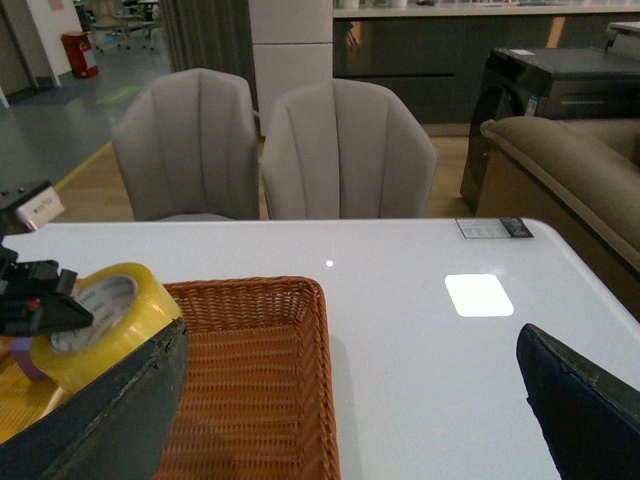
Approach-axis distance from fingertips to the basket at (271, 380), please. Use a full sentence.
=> Only counting the approach direction, the basket at (271, 380) is forward of the fingertip plane by 24.8 cm.
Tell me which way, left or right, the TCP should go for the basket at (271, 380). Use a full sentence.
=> With respect to the fingers, the basket at (271, 380) is located on the left.
